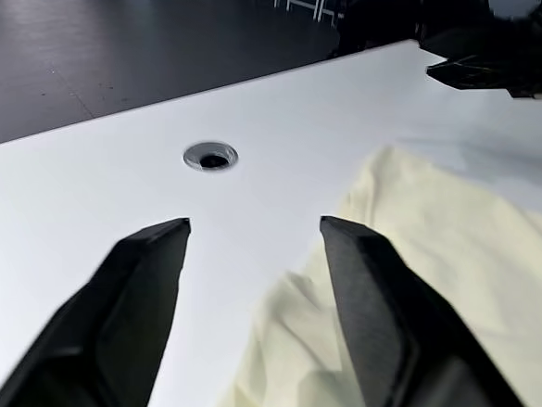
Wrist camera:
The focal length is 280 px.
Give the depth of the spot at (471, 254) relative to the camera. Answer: Approx. 243 mm.
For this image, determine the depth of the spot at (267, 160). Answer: Approx. 339 mm.
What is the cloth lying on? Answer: The white table.
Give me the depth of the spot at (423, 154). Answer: Approx. 376 mm.
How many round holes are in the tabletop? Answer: There is one round hole in the tabletop.
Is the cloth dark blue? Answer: No, it's cream or pale yellow.
